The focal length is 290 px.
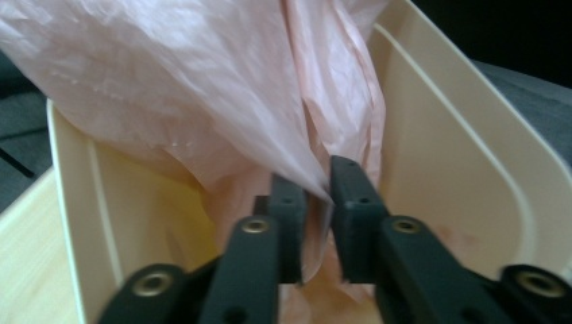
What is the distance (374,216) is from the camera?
7.5cm

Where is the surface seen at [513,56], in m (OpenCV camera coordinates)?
(0.935, -0.438, 1.198)

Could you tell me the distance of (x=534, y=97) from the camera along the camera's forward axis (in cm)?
133.7

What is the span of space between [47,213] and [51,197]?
0.075 ft

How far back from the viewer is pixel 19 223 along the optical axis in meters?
0.38

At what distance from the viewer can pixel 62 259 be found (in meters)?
0.37

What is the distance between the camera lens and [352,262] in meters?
0.08

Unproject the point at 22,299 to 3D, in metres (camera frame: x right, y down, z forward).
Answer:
(-0.316, 0.163, 0.348)

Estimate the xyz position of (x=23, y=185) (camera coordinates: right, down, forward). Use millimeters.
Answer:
(-977, 87, 1078)

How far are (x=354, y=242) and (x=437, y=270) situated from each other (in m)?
0.02

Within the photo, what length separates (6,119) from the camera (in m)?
1.20

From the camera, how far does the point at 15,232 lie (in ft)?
1.25

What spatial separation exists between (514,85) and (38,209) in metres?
1.75

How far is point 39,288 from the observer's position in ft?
1.16

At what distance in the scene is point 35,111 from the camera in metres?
1.22

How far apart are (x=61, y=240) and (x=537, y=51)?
1.59m
